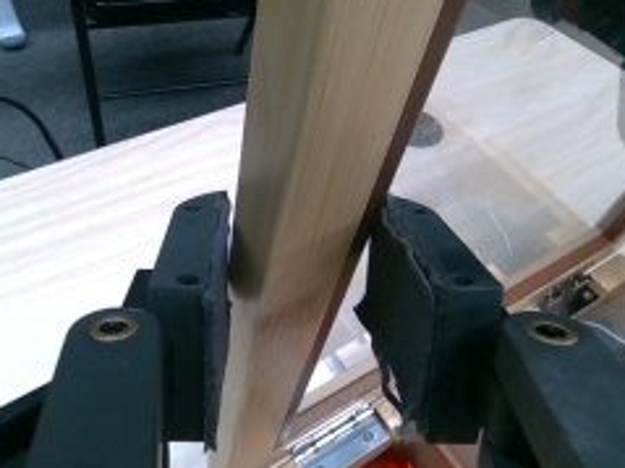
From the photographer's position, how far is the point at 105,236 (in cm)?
34.8

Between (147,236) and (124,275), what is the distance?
0.108 ft

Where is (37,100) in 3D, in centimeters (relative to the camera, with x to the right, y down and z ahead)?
(-68.1, -33.1, 133.4)

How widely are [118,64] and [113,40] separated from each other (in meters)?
0.116

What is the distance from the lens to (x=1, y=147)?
1215 mm

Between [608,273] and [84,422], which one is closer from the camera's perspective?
[84,422]

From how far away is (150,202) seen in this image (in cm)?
37.2

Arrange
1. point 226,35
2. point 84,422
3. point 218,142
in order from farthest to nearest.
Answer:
point 226,35 > point 218,142 > point 84,422

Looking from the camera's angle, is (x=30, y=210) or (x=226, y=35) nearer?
(x=30, y=210)

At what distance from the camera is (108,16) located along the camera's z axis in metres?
0.974

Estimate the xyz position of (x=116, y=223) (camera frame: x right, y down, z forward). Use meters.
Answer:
(-0.127, -0.007, 0.355)

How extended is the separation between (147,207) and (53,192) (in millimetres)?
65

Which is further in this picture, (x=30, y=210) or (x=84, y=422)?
(x=30, y=210)

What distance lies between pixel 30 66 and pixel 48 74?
0.062 metres

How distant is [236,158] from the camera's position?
1.351 feet

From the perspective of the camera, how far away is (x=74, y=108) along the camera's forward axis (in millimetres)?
1337

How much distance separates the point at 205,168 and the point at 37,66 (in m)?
1.267

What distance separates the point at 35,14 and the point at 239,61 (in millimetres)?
627

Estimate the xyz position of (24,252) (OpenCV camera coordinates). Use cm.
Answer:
(-17.6, 1.1, 33.0)

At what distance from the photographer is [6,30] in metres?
1.436

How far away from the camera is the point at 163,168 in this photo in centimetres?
39.4

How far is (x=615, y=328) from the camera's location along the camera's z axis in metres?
0.282

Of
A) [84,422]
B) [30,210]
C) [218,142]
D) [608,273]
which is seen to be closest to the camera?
[84,422]
